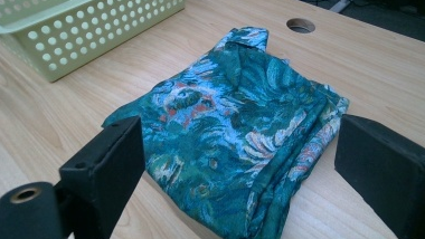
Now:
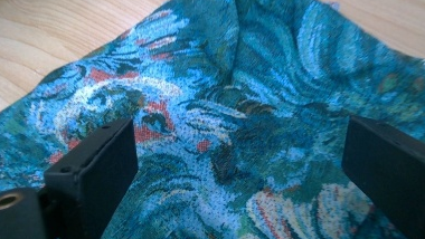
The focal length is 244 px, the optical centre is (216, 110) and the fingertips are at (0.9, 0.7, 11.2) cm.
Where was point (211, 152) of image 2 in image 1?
[230, 115]
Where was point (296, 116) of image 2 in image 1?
[267, 106]
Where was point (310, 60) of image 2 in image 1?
[272, 81]
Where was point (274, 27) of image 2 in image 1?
[257, 68]
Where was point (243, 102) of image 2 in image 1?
[243, 98]
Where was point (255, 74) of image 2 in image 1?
[248, 88]
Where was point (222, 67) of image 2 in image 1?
[233, 84]
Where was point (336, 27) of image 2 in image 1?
[282, 68]
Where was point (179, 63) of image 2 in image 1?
[215, 81]
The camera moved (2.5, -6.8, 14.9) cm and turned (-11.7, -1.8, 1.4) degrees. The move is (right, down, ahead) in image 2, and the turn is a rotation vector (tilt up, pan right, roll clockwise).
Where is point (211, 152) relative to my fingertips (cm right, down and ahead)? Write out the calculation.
Same point in image 1: (230, 115)
Lens distortion: small
Corrected for the turn = (230, 115) rotated by (11.7, 1.8, -1.4) degrees = (238, 64)
Parallax in y = 64 - 152 = -88 px
Pixels from centre = 64 - 110 = -46 px
Depth = (focal length · move down - pixels from centre · move ahead) / parallax = (244 · (-6.8) - (-46) · 14.9) / (-88) = (-1659.2 - (-685.4)) / (-88) = -973.8 / (-88) = 11.1 cm
Right of the camera = (x - centre x) · depth / focal length = (211 - 216) · 11.1 / 244 = -0.2 cm
Down from the camera = (y - centre y) · depth / focal length = (152 - 110) · 11.1 / 244 = 1.9 cm
Offset = (right, down, depth) - fingertips = (-0.2, 1.9, 11.1) - (0.9, 0.7, 11.2) = (-1.1, 1.2, -0.1) cm
Would closing now pinch that exact spot? maybe
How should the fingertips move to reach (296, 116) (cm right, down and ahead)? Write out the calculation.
Same point in image 1: (267, 106)
Lens distortion: small
Corrected for the turn = (267, 106) rotated by (11.7, 1.8, -1.4) degrees = (276, 54)
Parallax in y = 54 - 116 = -62 px
Pixels from centre = 54 - 110 = -56 px
Depth = (focal length · move down - pixels from centre · move ahead) / parallax = (244 · (-6.8) - (-56) · 14.9) / (-62) = (-1659.2 - (-834.4)) / (-62) = -824.8 / (-62) = 13.3 cm
Right of the camera = (x - centre x) · depth / focal length = (296 - 216) · 13.3 / 244 = 4.4 cm
Down from the camera = (y - centre y) · depth / focal length = (116 - 110) · 13.3 / 244 = 0.3 cm
Offset = (right, down, depth) - fingertips = (4.4, 0.3, 13.3) - (0.9, 0.7, 11.2) = (3.5, -0.4, 2.1) cm
Would closing now pinch that exact spot? no
